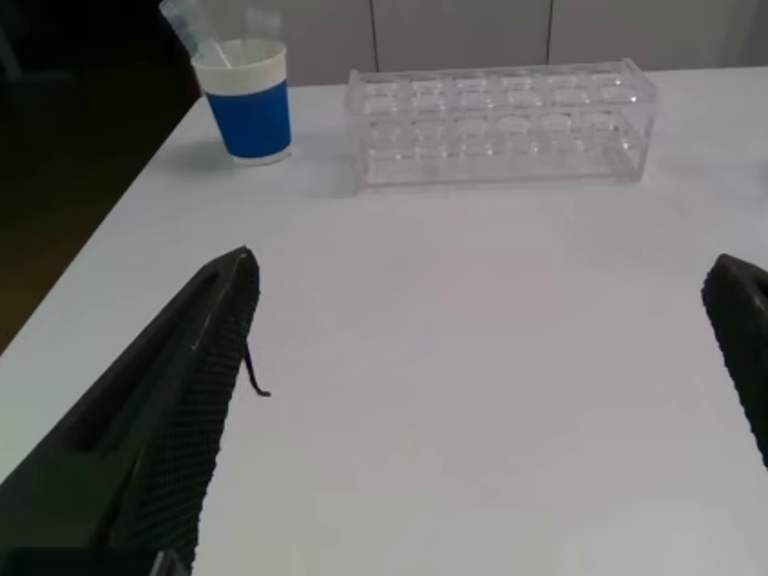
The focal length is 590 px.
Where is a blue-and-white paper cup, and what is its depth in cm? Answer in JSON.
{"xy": [245, 87], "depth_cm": 47.6}
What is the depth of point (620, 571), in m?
0.243
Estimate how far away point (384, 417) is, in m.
0.308
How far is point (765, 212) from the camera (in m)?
0.435
